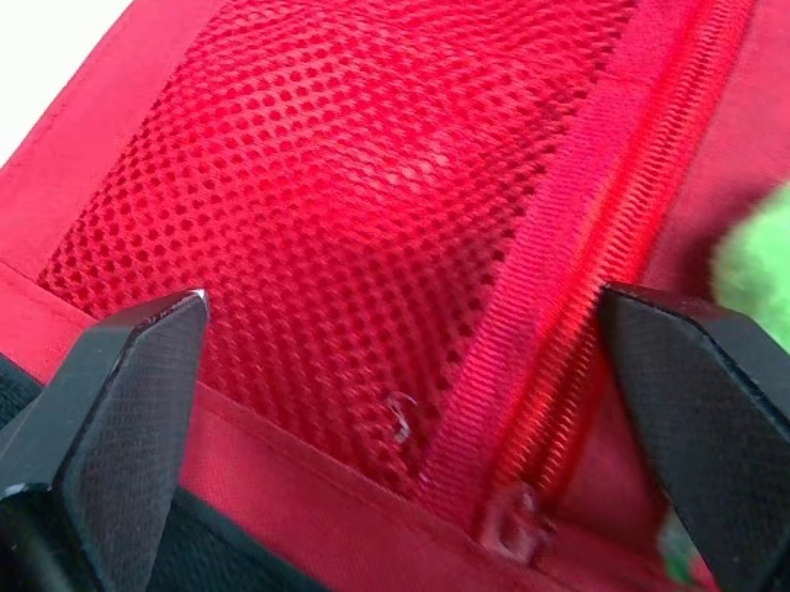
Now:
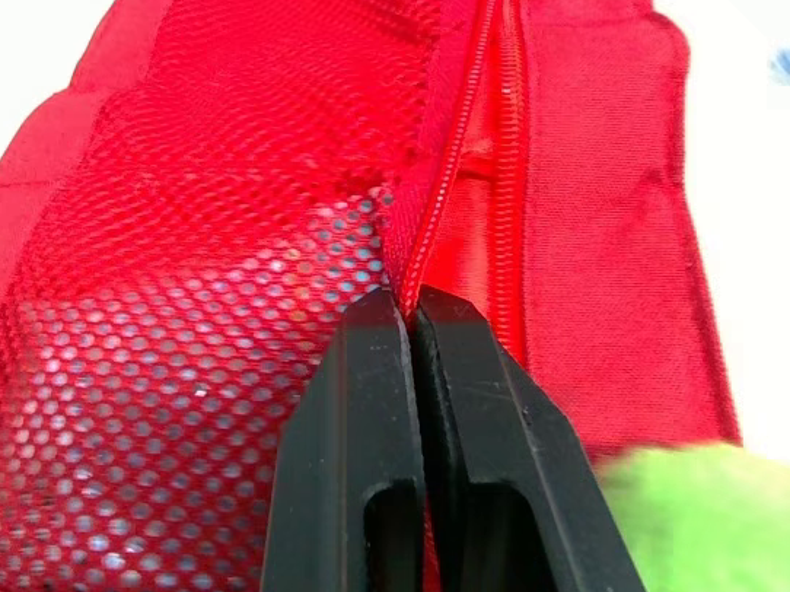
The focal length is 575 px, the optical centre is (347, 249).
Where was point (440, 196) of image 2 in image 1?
moved
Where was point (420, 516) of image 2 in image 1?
on the gripper
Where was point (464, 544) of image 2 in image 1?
on the gripper
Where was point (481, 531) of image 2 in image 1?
on the gripper
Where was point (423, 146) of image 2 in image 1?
moved
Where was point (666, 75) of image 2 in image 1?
out of view
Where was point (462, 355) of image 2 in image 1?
on the gripper
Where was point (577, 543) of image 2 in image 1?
on the gripper
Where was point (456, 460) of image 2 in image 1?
on the gripper
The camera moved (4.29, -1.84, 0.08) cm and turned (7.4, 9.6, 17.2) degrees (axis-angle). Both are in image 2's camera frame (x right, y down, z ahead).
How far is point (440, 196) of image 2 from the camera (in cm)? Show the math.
Match in image 1: it moved, so can't triangulate
Depth ≈ 9.3 cm
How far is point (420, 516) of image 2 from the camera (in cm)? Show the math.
Match in image 1: it moves with the camera, so can't triangulate
Depth ≈ 5.7 cm
